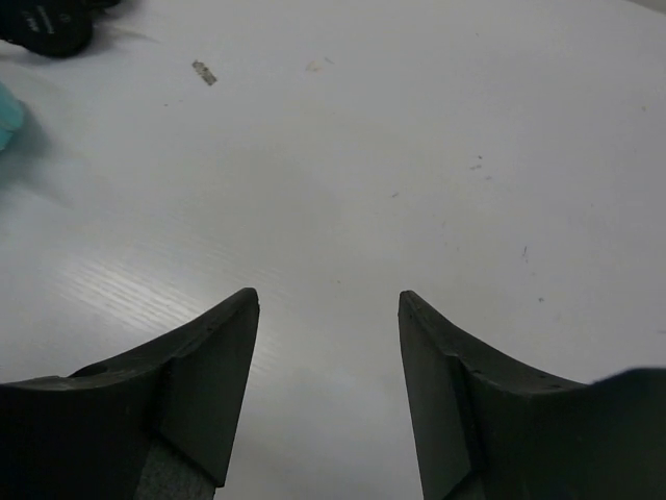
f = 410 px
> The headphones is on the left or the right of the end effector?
Left
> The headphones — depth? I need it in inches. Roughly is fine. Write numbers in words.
Thirteen inches
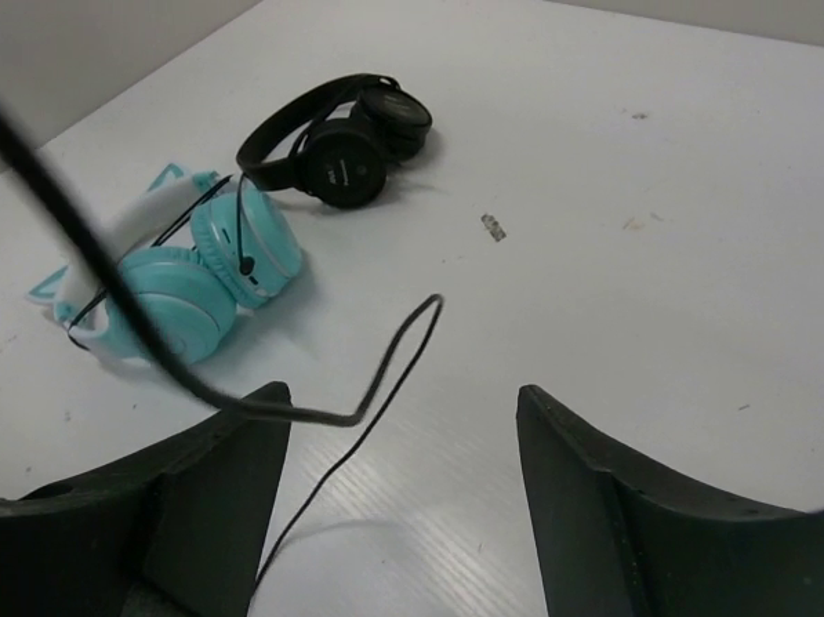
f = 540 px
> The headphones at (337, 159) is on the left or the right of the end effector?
Left
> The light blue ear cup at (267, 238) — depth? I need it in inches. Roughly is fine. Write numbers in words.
Fourteen inches
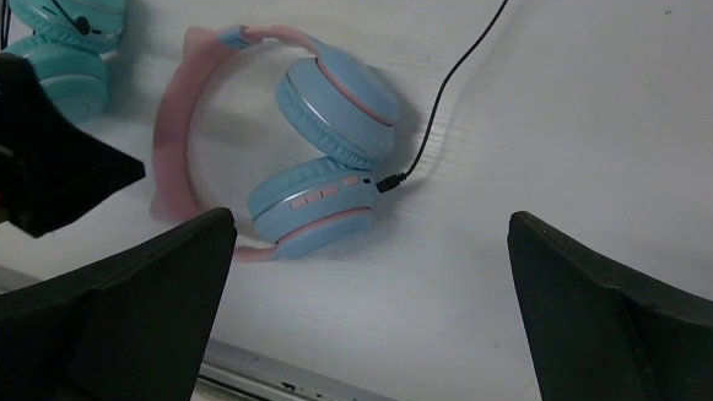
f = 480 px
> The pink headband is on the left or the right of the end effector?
Left
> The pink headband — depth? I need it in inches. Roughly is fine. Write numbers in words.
Fifteen inches
